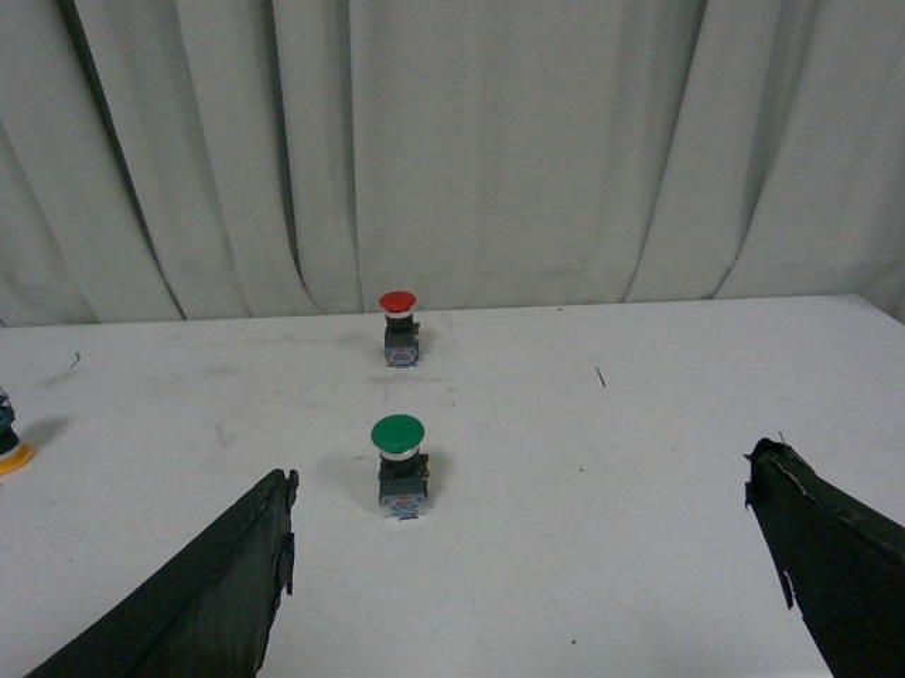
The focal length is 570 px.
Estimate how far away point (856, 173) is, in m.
0.622
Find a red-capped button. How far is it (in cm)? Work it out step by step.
Pixel: (398, 302)
Edge pixels: (379, 302), (415, 302)
Size in the image = 415 − 379 = 36 px
Actual size ≈ 3.6 cm
Depth = focal length × actual size ÷ size in the image = 570 × 3.6 ÷ 36 = 57.0 cm
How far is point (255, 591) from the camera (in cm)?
8.5
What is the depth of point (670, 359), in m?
0.608
